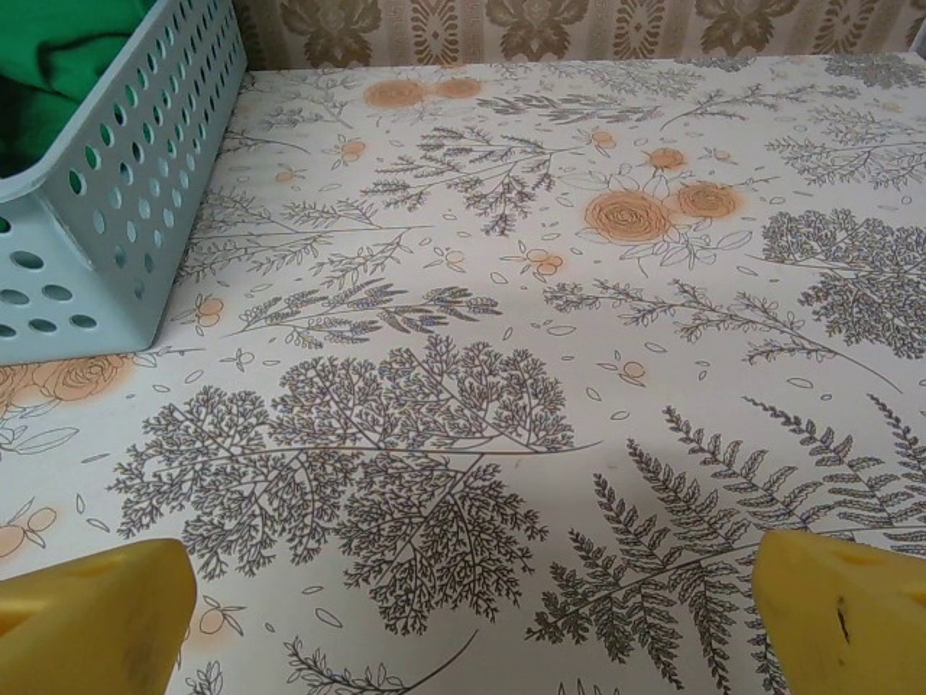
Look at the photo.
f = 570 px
What's the left-right, up-down, front-back correction to get the jaws on the green cloth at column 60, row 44?
A) left by 7.2 inches, down by 3.5 inches, forward by 8.6 inches
B) left by 7.2 inches, up by 3.5 inches, forward by 8.6 inches
C) right by 7.2 inches, down by 3.5 inches, forward by 8.6 inches
D) right by 7.2 inches, up by 3.5 inches, forward by 8.6 inches
B) left by 7.2 inches, up by 3.5 inches, forward by 8.6 inches
Say the move that gets the fingers lined up with the basket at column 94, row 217.
A) right by 4.9 inches, up by 1.2 inches
B) left by 4.9 inches, up by 1.2 inches
C) right by 4.9 inches, down by 1.2 inches
D) left by 4.9 inches, down by 1.2 inches
B) left by 4.9 inches, up by 1.2 inches
Please estimate how far the basket lies ahead of the gripper tips along its pointing axis.
A) 2.4 inches
B) 4.7 inches
B) 4.7 inches
